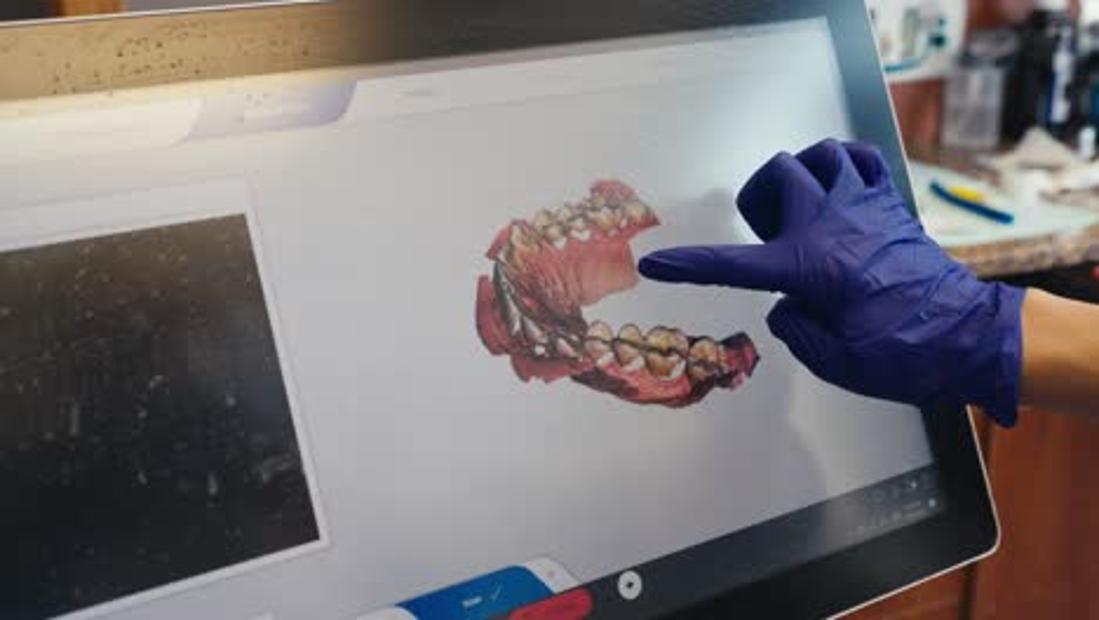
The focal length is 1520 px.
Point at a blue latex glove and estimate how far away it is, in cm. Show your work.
Location: (865, 287)
Edges: (738, 203), (1015, 386)
Apparent span = sqrt((1015 - 738)^2 + (386 - 203)^2) = 332 px
True span ≈ 15.5 cm
Depth = focal length * true span / apparent span = 1520 * 15.5 / 332 = 71.0 cm
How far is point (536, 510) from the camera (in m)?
0.671
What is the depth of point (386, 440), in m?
0.647
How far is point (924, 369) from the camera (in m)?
0.715
